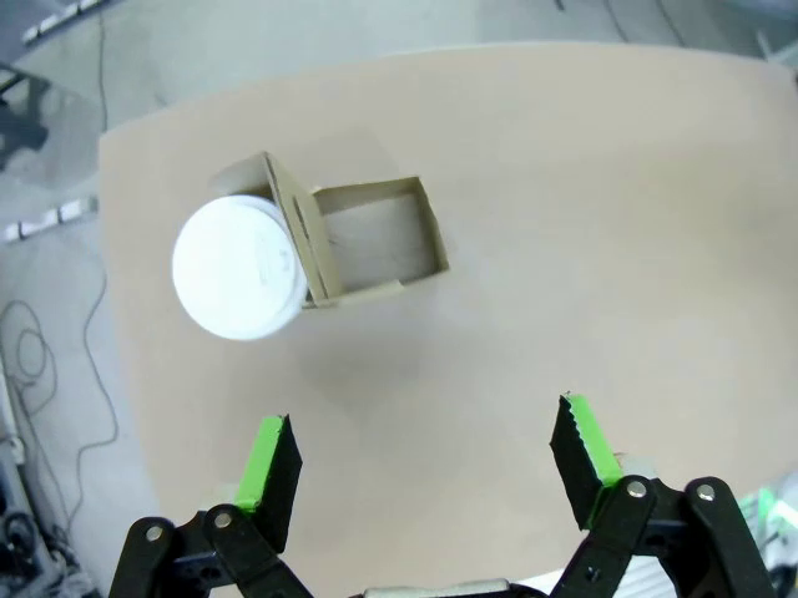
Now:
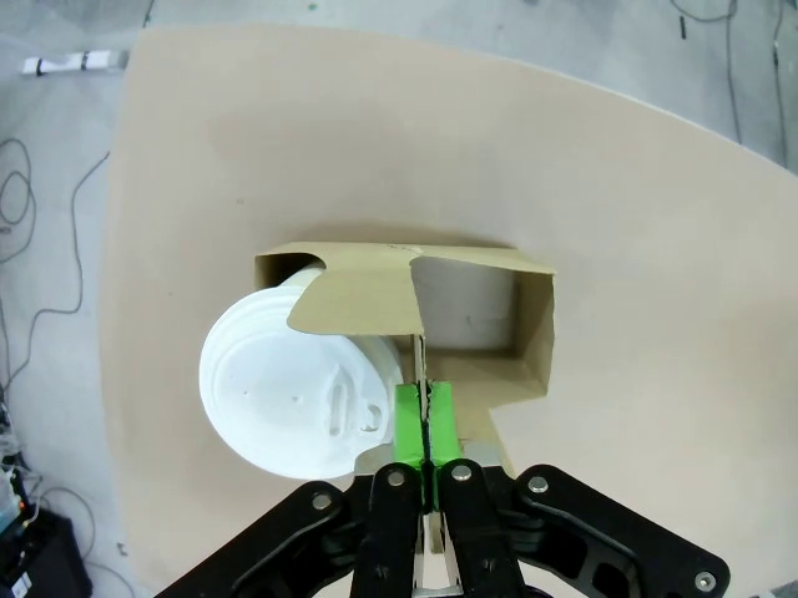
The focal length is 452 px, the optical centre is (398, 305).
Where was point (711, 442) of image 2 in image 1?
[668, 294]
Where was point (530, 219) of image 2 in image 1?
[411, 164]
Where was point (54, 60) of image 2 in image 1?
[32, 221]
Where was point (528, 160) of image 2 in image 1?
[393, 124]
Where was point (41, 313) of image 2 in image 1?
[83, 450]
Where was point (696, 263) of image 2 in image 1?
[567, 147]
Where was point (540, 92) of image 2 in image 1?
[386, 76]
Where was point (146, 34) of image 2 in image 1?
[106, 137]
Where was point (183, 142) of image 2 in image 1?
[152, 202]
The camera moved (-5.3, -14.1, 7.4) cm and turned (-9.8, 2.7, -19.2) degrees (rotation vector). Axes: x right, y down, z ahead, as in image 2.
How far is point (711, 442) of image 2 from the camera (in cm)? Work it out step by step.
In image 1: (668, 294)
Lens distortion: too large to triangulate
Estimated depth ≈ 39.4 cm
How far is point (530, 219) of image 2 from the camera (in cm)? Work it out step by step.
In image 1: (411, 164)
Lens distortion: small
Corrected for the turn = (411, 164) rotated by (9.8, -2.7, 19.2) degrees = (452, 85)
Disparity in y = 85 − 219 = -134 px
Pixels from centre = 85 − 305 = -220 px
Depth = (focal length × move down − pixels from centre × move ahead) ÷ disparity = (452 × (-14.1) − (-220) × 7.4) ÷ (-134) = (-6373.2 − (-1628)) ÷ (-134) = -4745.2 ÷ (-134) = 35.4 cm
